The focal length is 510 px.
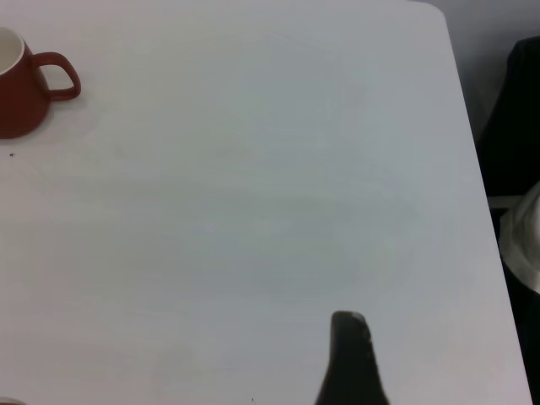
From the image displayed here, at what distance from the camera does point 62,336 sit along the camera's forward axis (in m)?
0.447

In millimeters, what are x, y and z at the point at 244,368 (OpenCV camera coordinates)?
(-18, 140, 446)

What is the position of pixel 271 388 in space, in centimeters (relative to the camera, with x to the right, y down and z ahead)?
(0.5, 15.5, 43.9)

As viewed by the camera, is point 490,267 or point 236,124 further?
point 236,124

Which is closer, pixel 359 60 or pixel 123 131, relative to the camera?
pixel 123 131

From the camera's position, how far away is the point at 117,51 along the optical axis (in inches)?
24.42

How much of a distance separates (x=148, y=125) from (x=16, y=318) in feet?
0.781

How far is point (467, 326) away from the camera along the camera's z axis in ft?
1.578

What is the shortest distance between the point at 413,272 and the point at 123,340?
27.9 centimetres

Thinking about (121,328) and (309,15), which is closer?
(121,328)

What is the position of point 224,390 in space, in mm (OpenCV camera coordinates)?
(-35, 155, 435)

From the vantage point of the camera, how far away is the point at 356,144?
0.579 m

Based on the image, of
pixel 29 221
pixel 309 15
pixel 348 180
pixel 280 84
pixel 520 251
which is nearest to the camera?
pixel 29 221

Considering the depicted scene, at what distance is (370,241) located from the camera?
1.698 ft

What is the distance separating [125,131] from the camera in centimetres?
56.2

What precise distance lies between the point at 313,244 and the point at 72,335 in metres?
0.236

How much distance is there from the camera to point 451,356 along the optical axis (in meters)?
0.466

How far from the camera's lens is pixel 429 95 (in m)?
0.624

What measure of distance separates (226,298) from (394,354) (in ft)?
0.523

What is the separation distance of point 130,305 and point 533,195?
619 mm

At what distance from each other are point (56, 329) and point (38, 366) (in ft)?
0.108

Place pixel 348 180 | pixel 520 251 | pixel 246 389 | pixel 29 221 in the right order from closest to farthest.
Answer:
pixel 246 389
pixel 29 221
pixel 348 180
pixel 520 251

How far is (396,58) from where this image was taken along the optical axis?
2.141 ft
